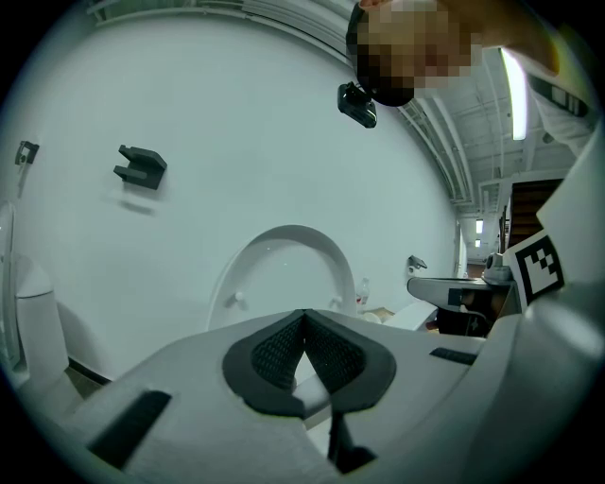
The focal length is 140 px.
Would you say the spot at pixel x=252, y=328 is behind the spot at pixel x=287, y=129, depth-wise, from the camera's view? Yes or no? no
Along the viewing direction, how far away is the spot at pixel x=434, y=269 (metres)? 1.394 m from the camera.
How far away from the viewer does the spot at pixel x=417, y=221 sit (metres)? Roughly 1.110 m.
